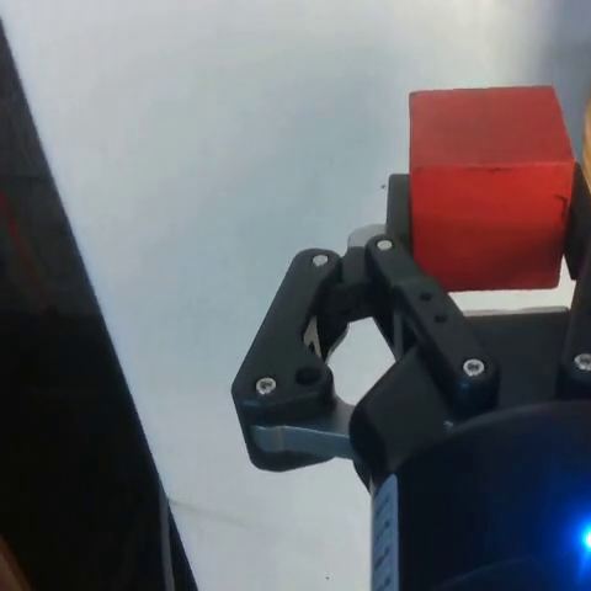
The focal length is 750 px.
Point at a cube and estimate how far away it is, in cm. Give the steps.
Pixel: (490, 186)
Endpoints: (409, 188), (573, 188)
Apparent size = 573 - 409 = 164 px
Physical size: about 4.1 cm
Distance = focal length * physical size / apparent size = 750 * 4.1 / 164 = 18.7 cm
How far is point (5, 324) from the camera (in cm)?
161.7
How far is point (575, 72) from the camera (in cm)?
36.2
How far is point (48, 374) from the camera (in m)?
1.533
